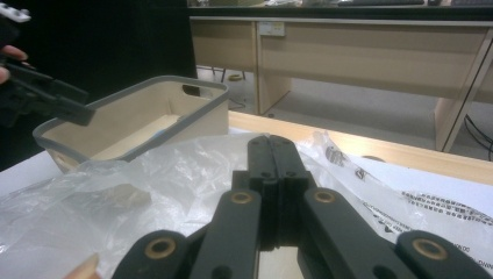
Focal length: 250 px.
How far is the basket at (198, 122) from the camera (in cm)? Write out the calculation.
Real span: about 27.4 cm
Opposite edges: (44, 147), (228, 94)
Span in the image = sqrt((228 - 44)^2 + (147 - 94)^2) = 191 px
Depth = focal length * real span / span in the image = 250 * 27.4 / 191 = 35.9 cm
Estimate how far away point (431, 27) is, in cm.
121.4
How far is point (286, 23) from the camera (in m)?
1.539
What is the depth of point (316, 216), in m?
0.063
